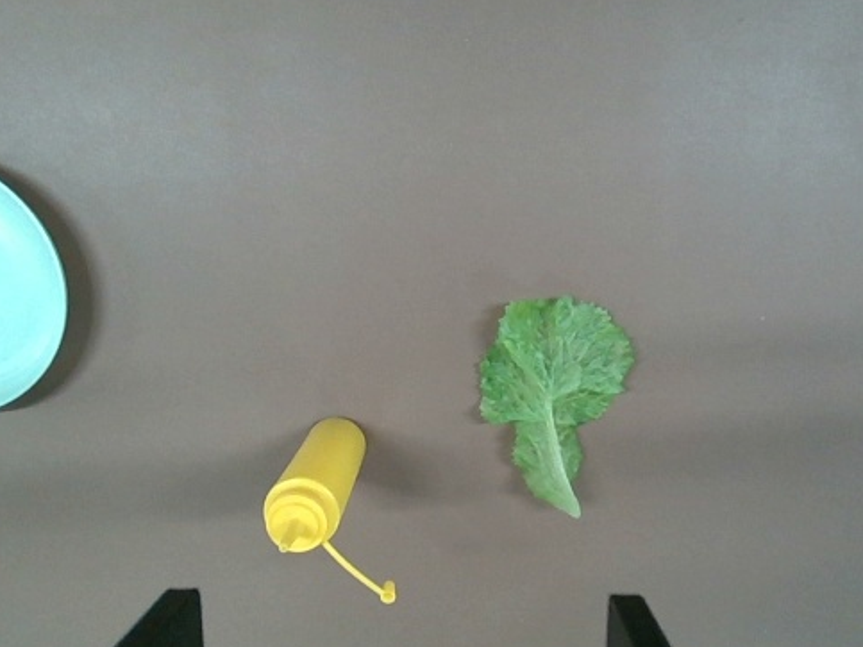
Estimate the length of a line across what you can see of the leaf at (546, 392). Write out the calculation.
Physical size ≈ 13.8 cm
Endpoints: (520, 468), (578, 303)
Apparent size = √((578 - 520)² + (468 - 303)²) = 175 px
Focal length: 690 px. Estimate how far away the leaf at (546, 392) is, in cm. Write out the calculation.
Distance from the camera = focal length · physical size / apparent size = 690 · 13.8 / 175 = 54.4 cm
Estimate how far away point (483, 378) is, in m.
0.552
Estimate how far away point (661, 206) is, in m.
0.523
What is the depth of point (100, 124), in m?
0.508
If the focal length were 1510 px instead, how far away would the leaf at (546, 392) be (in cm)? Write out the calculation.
Distance from the camera = focal length · physical size / apparent size = 1510 · 13.8 / 175 = 119.1 cm
